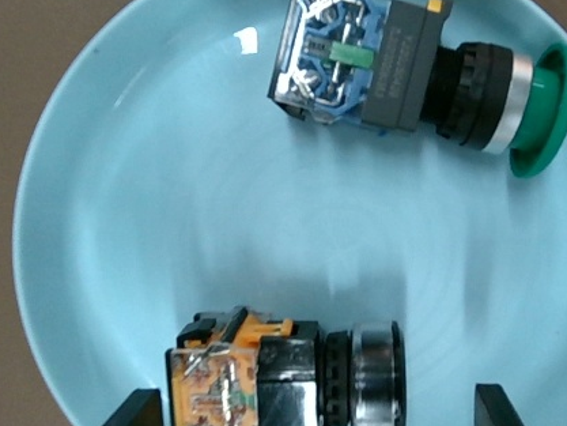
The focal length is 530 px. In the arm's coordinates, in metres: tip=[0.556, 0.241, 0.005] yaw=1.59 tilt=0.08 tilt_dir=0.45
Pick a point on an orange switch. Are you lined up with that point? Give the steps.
Orange switch: at (284, 389)
Spot straight below the gripper: (321, 397)
Error right in the picture ≈ -0.009 m
Error up in the picture ≈ 0.012 m
Picture right, in the arm's axes = (cos(yaw), sin(yaw)) = (cos(1.59), sin(1.59)) = (-0.019, 1.000)
Picture up, in the arm's axes = (-sin(yaw), cos(yaw)) = (-1.000, -0.019)
Move = error right × picture right + error up × picture up = -0.009 × (-0.019, 1.000) + 0.012 × (-1.000, -0.019) = (-0.012, -0.009) m
Target = tip + move = (0.556, 0.241) + (-0.012, -0.009) = (0.544, 0.232) m
Length of the move = √((-0.012)² + (-0.009)²) = 0.015 m
Lined up (within 0.02 m)? 0.015 < 0.02, so yes
